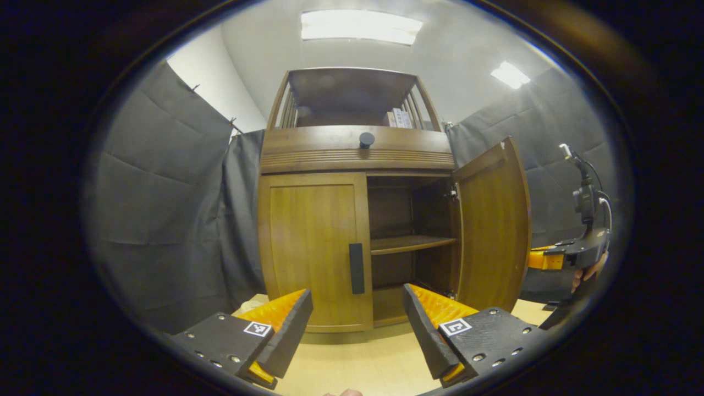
Question: What depth would a depth sensor at the camera report for the spot at pixel (406, 74)? Round it.
Answer: 62 cm

Question: How far is the spot at pixel (363, 227) from where the picture was taken? Round it.
Answer: 61 cm

Question: Pick the farther one: the spot at pixel (317, 307) or the spot at pixel (271, 318).
Answer: the spot at pixel (317, 307)

